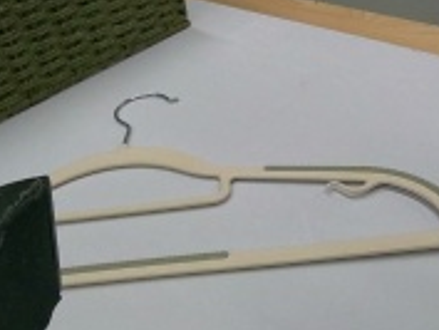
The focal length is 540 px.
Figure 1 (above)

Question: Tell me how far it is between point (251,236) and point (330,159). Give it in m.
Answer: 0.084

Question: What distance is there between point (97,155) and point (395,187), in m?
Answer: 0.210

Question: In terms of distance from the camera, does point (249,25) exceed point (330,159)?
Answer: Yes

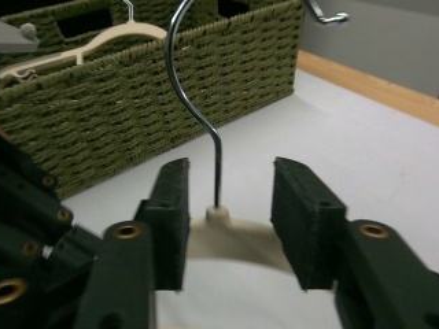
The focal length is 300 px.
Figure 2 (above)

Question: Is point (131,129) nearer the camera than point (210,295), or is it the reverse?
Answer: point (210,295)

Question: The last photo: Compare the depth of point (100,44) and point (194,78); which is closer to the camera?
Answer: point (194,78)

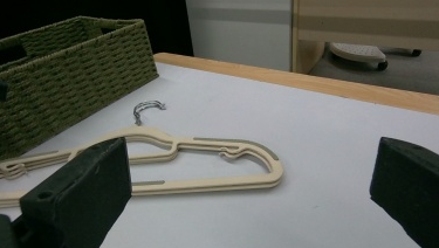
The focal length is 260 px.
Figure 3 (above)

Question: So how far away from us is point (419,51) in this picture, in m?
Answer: 1.761

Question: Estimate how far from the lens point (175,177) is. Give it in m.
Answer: 0.317

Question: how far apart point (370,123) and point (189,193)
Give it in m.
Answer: 0.262

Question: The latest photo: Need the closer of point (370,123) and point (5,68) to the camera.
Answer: point (370,123)

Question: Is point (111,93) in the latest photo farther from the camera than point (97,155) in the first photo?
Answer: Yes

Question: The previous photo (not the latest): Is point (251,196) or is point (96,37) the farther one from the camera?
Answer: point (96,37)

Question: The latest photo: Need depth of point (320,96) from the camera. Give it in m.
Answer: 0.419

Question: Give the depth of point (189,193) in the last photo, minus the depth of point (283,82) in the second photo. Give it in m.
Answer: -0.094

